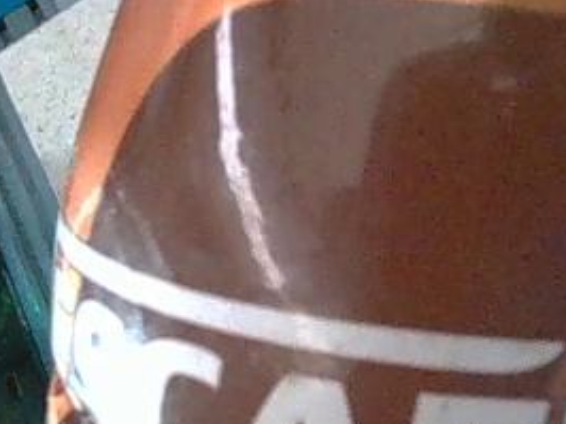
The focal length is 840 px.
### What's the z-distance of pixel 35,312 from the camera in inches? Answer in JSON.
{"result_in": 18.5}

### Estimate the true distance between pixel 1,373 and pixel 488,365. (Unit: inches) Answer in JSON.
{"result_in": 17.0}

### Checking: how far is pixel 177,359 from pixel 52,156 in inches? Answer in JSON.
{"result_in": 19.4}

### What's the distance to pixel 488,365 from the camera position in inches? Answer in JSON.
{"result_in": 2.0}

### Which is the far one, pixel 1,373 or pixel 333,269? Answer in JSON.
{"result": "pixel 1,373"}

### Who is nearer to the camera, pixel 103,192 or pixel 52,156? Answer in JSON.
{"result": "pixel 103,192"}

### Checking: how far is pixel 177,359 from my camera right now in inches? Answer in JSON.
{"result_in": 2.2}

